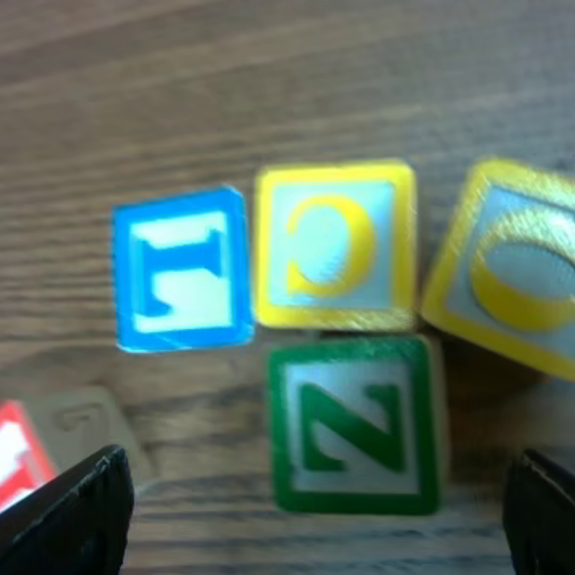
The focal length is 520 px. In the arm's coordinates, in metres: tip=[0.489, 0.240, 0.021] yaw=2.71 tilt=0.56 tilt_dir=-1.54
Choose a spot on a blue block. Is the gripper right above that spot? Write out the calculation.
Blue block: pixel (182, 294)
Going straight down, the gripper lands at: (314, 475)
Offset right in the image ≈ -0.027 m
Offset up in the image ≈ 0.034 m
Image right, in the arm's axes = (cos(yaw), sin(yaw)) = (cos(2.71), sin(2.71)) = (-0.908, 0.418)
Image up, in the arm's axes = (-sin(yaw), cos(yaw)) = (-0.418, -0.908)
Move = offset right × image right + offset up × image up = -0.027 × (-0.908, 0.418) + 0.034 × (-0.418, -0.908) = (0.010, -0.042) m
Goal = tip + move = (0.489, 0.240) + (0.010, -0.042) = (0.499, 0.198) m
Length of the move = √(0.010² + (-0.042)²) = 0.043 m
Lined up (within 0.02 m)? 0.043 ≥ 0.02, so no
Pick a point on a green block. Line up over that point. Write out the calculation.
Green block: pixel (356, 392)
Going straight down, the gripper lands at: (314, 475)
Offset right in the image ≈ 0.009 m
Offset up in the image ≈ 0.016 m
Image right, in the arm's axes = (cos(yaw), sin(yaw)) = (cos(2.71), sin(2.71)) = (-0.908, 0.418)
Image up, in the arm's axes = (-sin(yaw), cos(yaw)) = (-0.418, -0.908)
Move = offset right × image right + offset up × image up = 0.009 × (-0.908, 0.418) + 0.016 × (-0.418, -0.908) = (-0.015, -0.011) m
Goal = tip + move = (0.489, 0.240) + (-0.015, -0.011) = (0.474, 0.229) m
Length of the move = √((-0.015)² + (-0.011)²) = 0.019 m
Already lined up (within 0.02 m)? 0.019 < 0.02, so yes
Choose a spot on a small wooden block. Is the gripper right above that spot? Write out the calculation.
Small wooden block: pixel (548, 241)
Going straight down, the gripper lands at: (314, 475)
Offset right in the image ≈ 0.040 m
Offset up in the image ≈ 0.042 m
Image right, in the arm's axes = (cos(yaw), sin(yaw)) = (cos(2.71), sin(2.71)) = (-0.908, 0.418)
Image up, in the arm's axes = (-sin(yaw), cos(yaw)) = (-0.418, -0.908)
Move = offset right × image right + offset up × image up = 0.040 × (-0.908, 0.418) + 0.042 × (-0.418, -0.908) = (-0.054, -0.021) m
Goal = tip + move = (0.489, 0.240) + (-0.054, -0.021) = (0.435, 0.219) m
Length of the move = √((-0.054)² + (-0.021)²) = 0.058 m
Lined up (within 0.02 m)? 0.058 ≥ 0.02, so no
